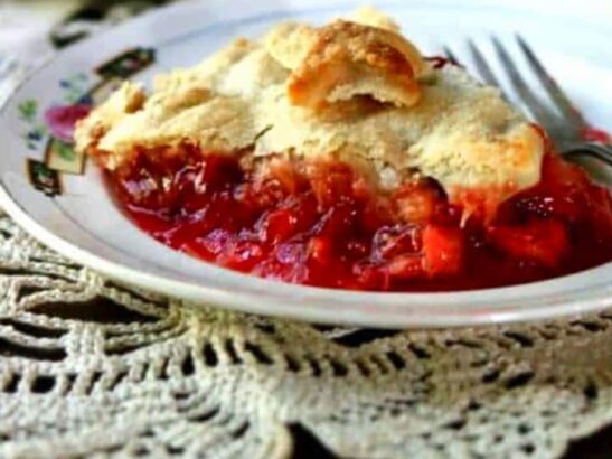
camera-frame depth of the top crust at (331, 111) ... 23.3 inches.
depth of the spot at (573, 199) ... 23.0 inches.
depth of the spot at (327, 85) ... 23.3 inches.
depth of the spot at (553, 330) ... 22.1 inches.
